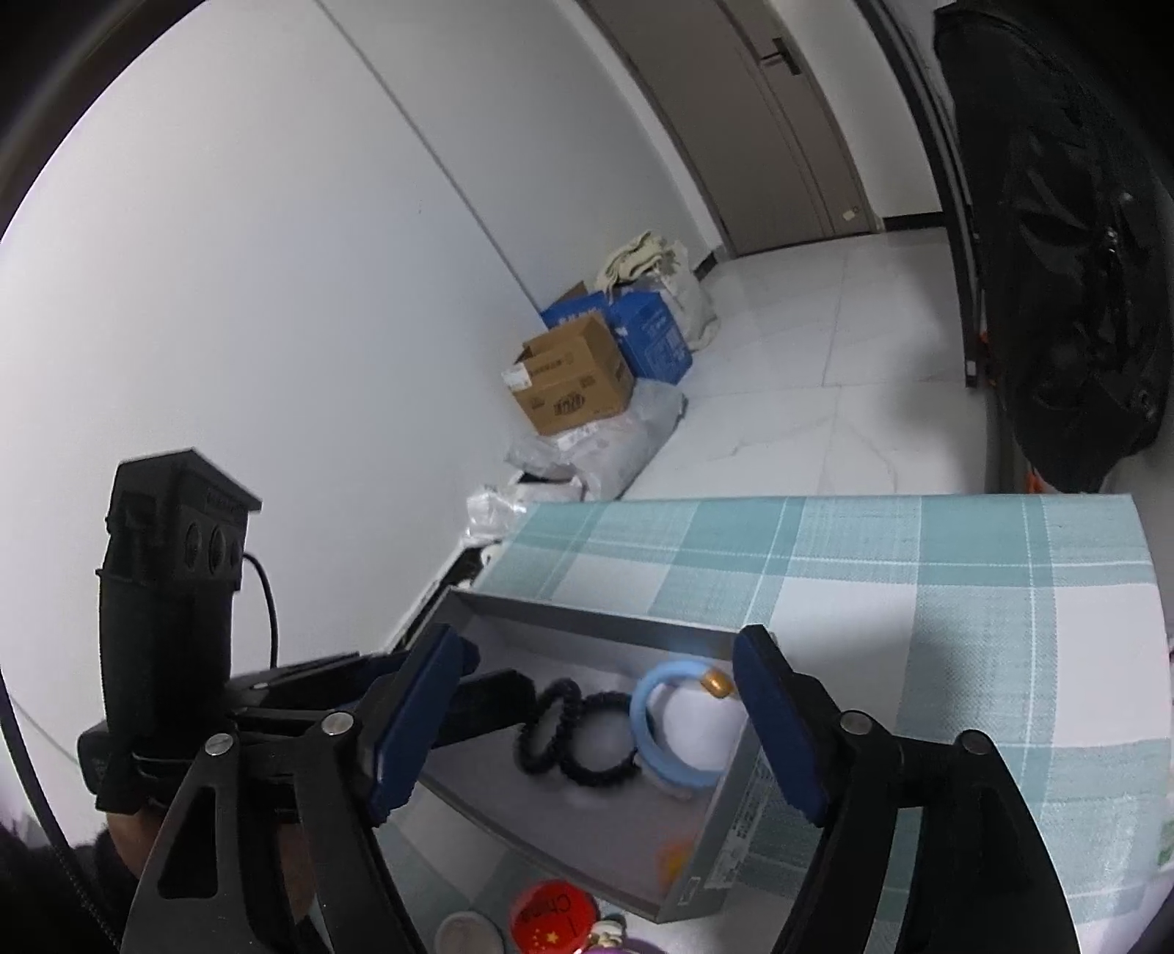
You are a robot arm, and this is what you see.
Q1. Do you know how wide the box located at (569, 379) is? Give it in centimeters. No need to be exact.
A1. 28 cm.

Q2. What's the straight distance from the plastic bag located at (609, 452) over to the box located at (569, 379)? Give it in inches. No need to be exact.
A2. 8 in.

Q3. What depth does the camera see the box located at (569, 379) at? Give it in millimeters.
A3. 1047 mm.

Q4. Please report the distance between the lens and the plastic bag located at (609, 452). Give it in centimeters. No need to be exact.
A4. 102 cm.

